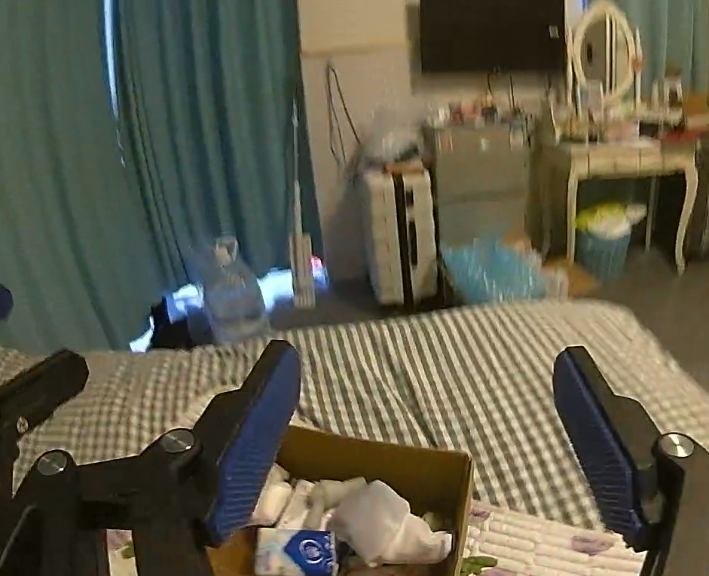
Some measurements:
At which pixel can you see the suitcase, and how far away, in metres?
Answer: (403, 235), 1.94 m
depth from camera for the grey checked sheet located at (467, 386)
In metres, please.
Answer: 0.66 m
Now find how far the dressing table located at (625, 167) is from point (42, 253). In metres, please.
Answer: 2.40 m
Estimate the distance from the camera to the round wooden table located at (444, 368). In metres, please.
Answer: not found
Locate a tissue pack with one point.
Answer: (297, 552)
